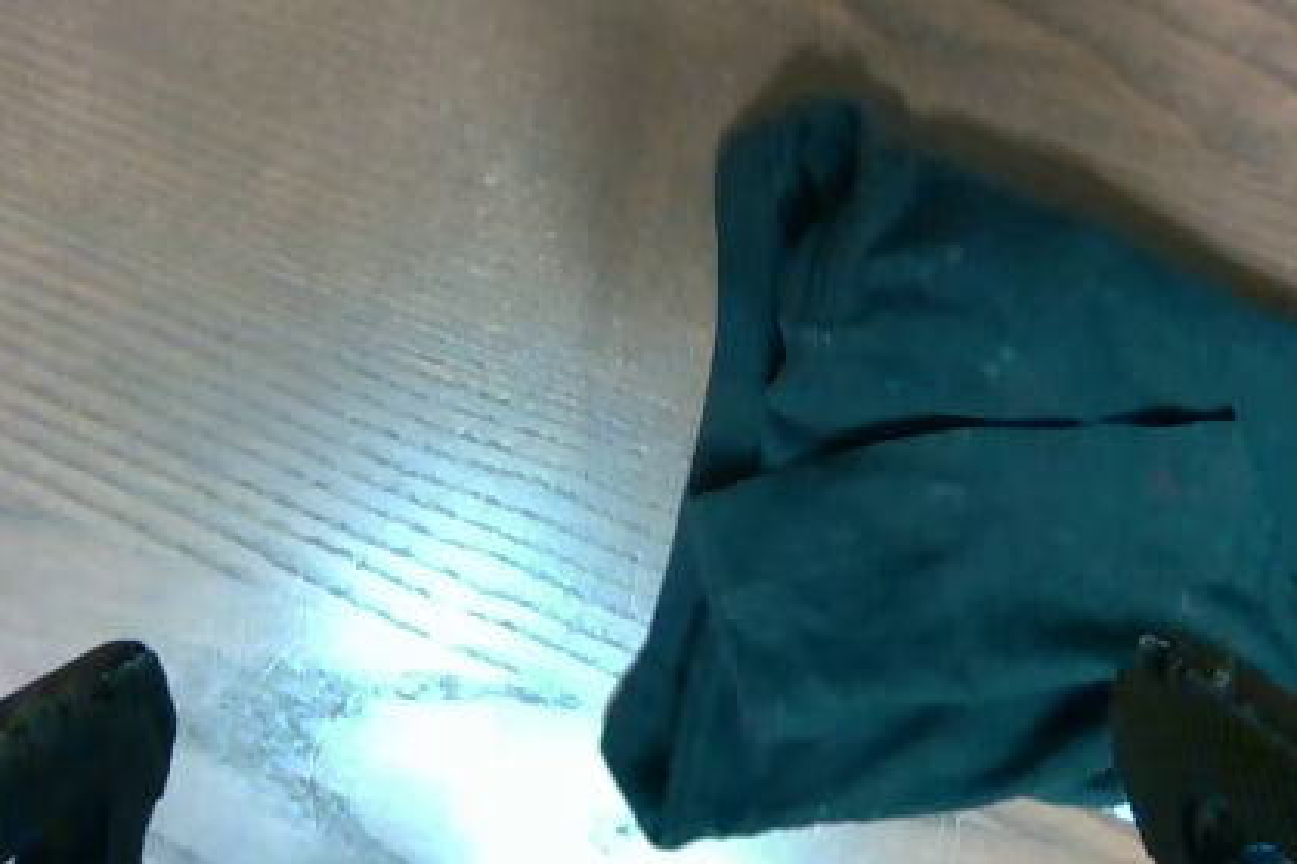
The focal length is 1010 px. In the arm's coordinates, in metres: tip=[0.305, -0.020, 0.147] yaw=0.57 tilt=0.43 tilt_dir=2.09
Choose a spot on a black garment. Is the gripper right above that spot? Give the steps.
Black garment: pixel (1047, 459)
Going straight down, the gripper lands at: (628, 457)
Offset right in the image ≈ 0.103 m
Offset up in the image ≈ 0.001 m
Image right, in the arm's axes = (cos(yaw), sin(yaw)) = (cos(0.57), sin(0.57)) = (0.842, 0.540)
Image up, in the arm's axes = (-sin(yaw), cos(yaw)) = (-0.540, 0.842)
Move = offset right × image right + offset up × image up = 0.103 × (0.842, 0.540) + 0.001 × (-0.540, 0.842) = (0.086, 0.056) m
Goal = tip + move = (0.305, -0.020) + (0.086, 0.056) = (0.391, 0.036) m
Length of the move = √(0.086² + 0.056²) = 0.103 m
Lined up (within 0.02 m)? 0.103 ≥ 0.02, so no
